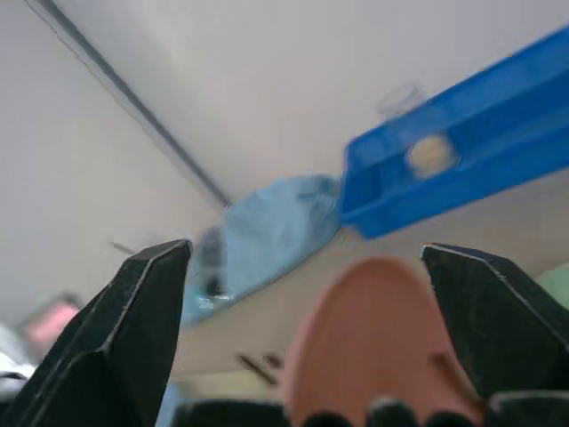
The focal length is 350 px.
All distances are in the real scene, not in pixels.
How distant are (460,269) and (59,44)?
1096 millimetres

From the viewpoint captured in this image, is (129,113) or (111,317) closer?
(111,317)

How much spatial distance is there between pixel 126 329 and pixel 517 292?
0.239 ft

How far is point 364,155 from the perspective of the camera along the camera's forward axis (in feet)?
2.114

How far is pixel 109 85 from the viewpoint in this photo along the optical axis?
0.932m

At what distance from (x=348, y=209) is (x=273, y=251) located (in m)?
0.160

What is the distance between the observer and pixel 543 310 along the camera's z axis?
62mm

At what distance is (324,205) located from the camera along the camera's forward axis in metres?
0.576

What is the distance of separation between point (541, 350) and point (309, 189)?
1.747ft

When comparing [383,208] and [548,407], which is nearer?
[548,407]

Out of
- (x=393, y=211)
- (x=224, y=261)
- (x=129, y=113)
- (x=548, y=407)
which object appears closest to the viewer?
(x=548, y=407)

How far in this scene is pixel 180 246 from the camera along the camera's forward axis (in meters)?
0.095

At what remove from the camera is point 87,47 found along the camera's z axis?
89.5 cm

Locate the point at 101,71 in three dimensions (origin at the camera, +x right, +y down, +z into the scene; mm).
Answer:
(-461, -372, 913)

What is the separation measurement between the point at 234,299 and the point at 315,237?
0.182 m

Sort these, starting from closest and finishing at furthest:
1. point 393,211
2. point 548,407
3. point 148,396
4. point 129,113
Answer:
point 548,407
point 148,396
point 393,211
point 129,113

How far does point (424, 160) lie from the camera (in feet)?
1.710

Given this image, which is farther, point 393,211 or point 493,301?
point 393,211

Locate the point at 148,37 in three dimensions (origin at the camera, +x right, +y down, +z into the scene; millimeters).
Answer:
(-313, -428, 848)

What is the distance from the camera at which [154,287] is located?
0.238 ft

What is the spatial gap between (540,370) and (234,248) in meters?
0.619

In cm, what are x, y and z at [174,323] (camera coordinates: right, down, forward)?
(-2.5, 2.6, 8.4)

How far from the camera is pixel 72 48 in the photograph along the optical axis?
0.894 metres
